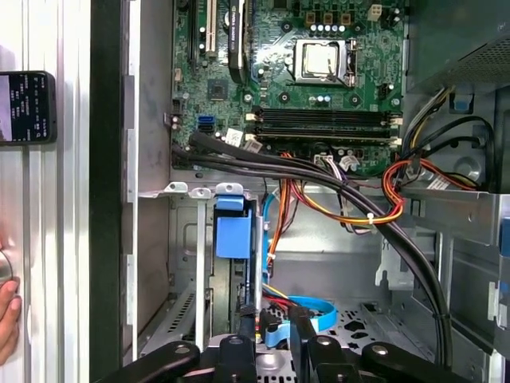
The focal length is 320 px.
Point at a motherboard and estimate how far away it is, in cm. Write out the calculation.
Location: (296, 77)
Edge pixels: (173, 81), (401, 88)
Size in the image = √((401 - 173)² + (88 - 81)²) = 228 px
True size ≈ 24.2 cm
Distance = focal length × true size / size in the image = 320 × 24.2 / 228 = 34.0 cm
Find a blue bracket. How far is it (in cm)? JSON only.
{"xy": [233, 229], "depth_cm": 20.1}
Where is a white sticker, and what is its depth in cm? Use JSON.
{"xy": [234, 136], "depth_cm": 26.9}
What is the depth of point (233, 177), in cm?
34.5
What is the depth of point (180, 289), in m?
0.357
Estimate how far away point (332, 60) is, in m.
0.326
